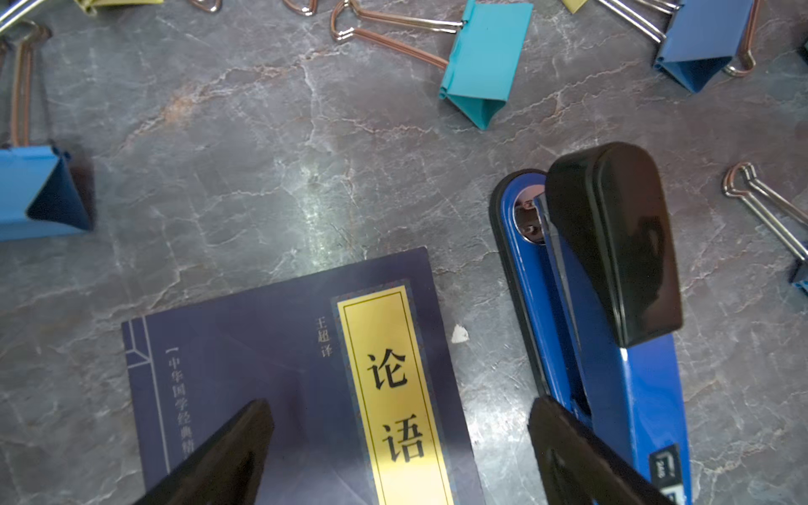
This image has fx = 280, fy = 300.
To line the tool tip up with the blue clip located at [700, 41], do you move up or down in the image?
Direction: up.

Which way and how far, on each of its three axes, should the hand travel to reach the teal clip located at [481, 64]?
It's 3.8 cm right, 10.1 cm up and 9.4 cm forward.

Measure the sideways offset of the blue clip located at [700, 41] from the jaws.
About 16.6 cm right, I think.

Moving forward 5 cm along where it's aimed, does the hand stay short of the blue clip located at [700, 41]?
yep

